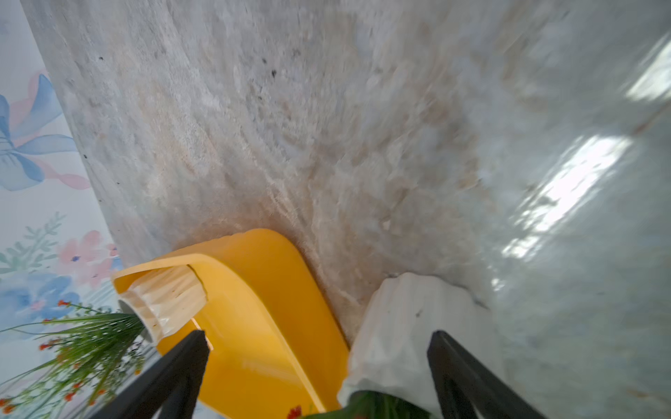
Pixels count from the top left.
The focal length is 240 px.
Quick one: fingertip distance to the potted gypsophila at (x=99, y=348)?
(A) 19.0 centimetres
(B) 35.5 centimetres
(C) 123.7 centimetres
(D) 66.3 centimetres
(B) 35.5 centimetres
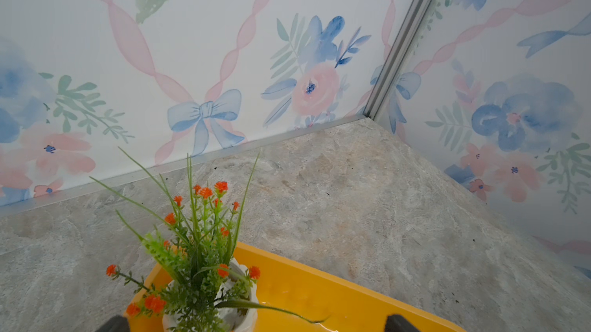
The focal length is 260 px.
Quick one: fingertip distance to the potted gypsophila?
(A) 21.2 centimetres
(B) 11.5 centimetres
(B) 11.5 centimetres
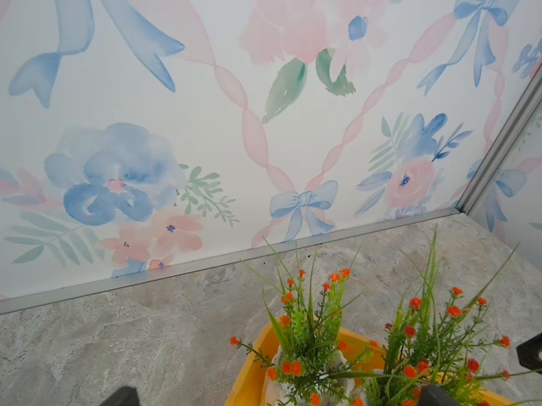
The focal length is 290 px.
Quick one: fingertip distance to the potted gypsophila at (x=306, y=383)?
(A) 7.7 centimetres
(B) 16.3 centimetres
(B) 16.3 centimetres
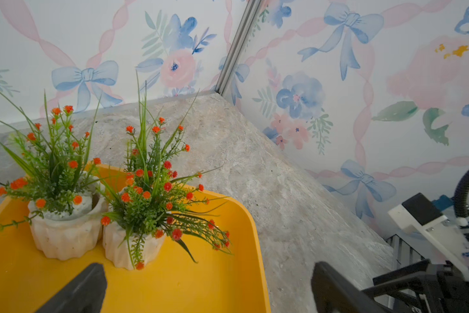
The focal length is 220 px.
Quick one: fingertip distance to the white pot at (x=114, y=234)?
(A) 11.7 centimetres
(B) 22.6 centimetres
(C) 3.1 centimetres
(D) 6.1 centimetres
(B) 22.6 centimetres
